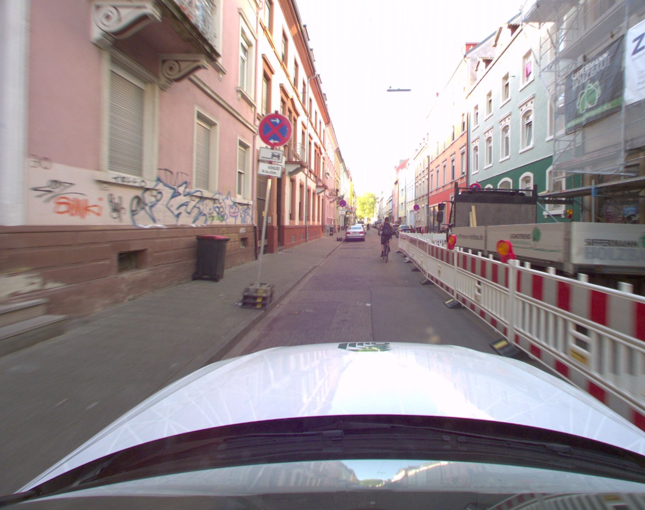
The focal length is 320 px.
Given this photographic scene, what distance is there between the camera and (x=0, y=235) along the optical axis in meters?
3.95

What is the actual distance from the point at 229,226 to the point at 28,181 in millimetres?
5606

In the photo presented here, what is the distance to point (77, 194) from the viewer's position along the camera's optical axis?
4.79m

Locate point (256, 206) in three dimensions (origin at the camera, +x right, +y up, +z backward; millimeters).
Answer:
(-2382, 1803, -11995)

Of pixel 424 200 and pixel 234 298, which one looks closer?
pixel 234 298

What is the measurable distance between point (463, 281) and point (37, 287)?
6.02 metres

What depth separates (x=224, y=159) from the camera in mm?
9252

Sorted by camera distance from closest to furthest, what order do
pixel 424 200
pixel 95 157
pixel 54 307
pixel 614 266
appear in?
pixel 614 266 < pixel 54 307 < pixel 95 157 < pixel 424 200

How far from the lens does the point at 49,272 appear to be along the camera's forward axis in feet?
14.6

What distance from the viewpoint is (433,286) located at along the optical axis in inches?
291

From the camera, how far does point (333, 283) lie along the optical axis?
825 centimetres

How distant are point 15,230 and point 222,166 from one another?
5576 millimetres

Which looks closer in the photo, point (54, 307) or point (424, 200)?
point (54, 307)

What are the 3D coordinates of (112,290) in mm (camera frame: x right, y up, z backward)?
(-3223, -523, -5461)

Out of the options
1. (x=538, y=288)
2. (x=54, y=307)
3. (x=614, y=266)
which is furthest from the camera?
(x=54, y=307)

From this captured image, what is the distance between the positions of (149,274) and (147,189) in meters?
1.54

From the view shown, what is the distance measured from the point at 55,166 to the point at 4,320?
6.22ft

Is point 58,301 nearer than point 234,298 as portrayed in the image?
Yes

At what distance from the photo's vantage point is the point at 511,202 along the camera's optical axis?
8765 millimetres

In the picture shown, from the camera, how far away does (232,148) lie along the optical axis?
9730 millimetres

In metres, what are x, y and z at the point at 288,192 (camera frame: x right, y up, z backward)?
(-1.71, 3.28, -16.81)

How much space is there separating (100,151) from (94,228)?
116 centimetres

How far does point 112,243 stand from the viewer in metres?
5.37
